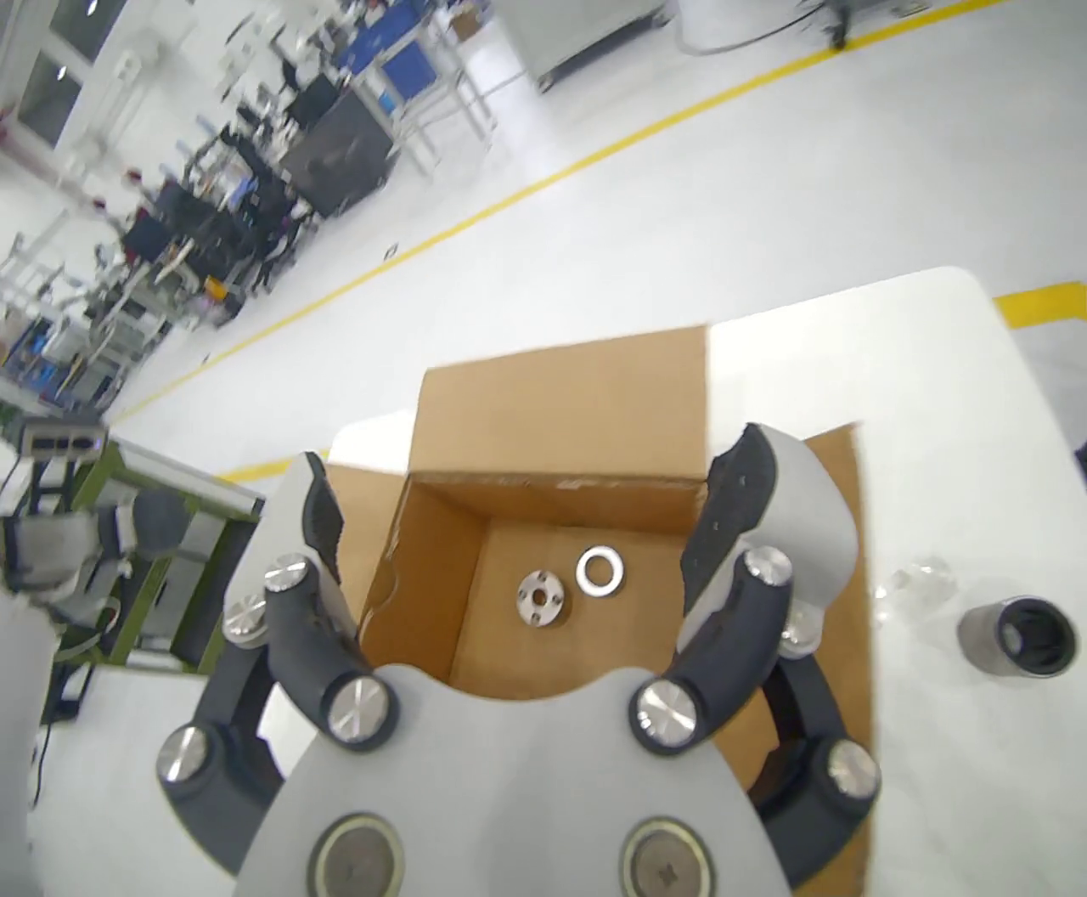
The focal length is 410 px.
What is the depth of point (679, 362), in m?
0.30
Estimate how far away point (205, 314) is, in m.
3.96
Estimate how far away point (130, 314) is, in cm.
416.3
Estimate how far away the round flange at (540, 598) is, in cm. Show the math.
Real size ≈ 5.9 cm
Endpoints: (540, 570), (540, 626)
Apparent size = 626 - 570 = 56 px
Distance from the camera = focal length × real size / apparent size = 410 × 5.9 / 56 = 43.2 cm
